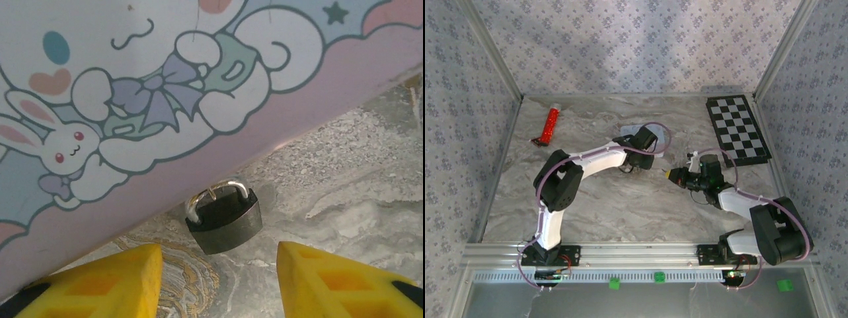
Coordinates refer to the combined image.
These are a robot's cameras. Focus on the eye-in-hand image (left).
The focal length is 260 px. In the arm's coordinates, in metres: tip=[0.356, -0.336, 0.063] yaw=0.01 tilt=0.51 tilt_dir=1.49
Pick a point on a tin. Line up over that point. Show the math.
Tin: at (133, 80)
Spot straight below the gripper: (216, 245)
Gap right in the image ~ -0.020 m
Gap up in the image ~ 0.048 m
Image right, in the arm's axes = (cos(yaw), sin(yaw)) = (cos(0.01), sin(0.01)) = (1.000, 0.010)
Image up, in the arm's axes = (-sin(yaw), cos(yaw)) = (-0.010, 1.000)
Move = gap right * image right + gap up * image up = -0.020 * (1.000, 0.010) + 0.048 * (-0.010, 1.000) = (-0.020, 0.048) m
Target = tip + move = (0.356, -0.336) + (-0.020, 0.048) = (0.336, -0.288) m
Length of the move = sqrt((-0.020)**2 + 0.048**2) = 0.052 m
Lined up before moving (within 0.02 m)? 0.052 >= 0.02, so no
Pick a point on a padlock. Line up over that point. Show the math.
Padlock: at (223, 220)
Spot straight below the gripper: (216, 245)
Gap right in the image ~ 0.003 m
Gap up in the image ~ 0.011 m
Image right, in the arm's axes = (cos(yaw), sin(yaw)) = (cos(0.01), sin(0.01)) = (1.000, 0.010)
Image up, in the arm's axes = (-sin(yaw), cos(yaw)) = (-0.010, 1.000)
Move = gap right * image right + gap up * image up = 0.003 * (1.000, 0.010) + 0.011 * (-0.010, 1.000) = (0.003, 0.011) m
Target = tip + move = (0.356, -0.336) + (0.003, 0.011) = (0.359, -0.325) m
Length of the move = sqrt(0.003**2 + 0.011**2) = 0.011 m
Lined up before moving (within 0.02 m)? 0.011 < 0.02, so yes
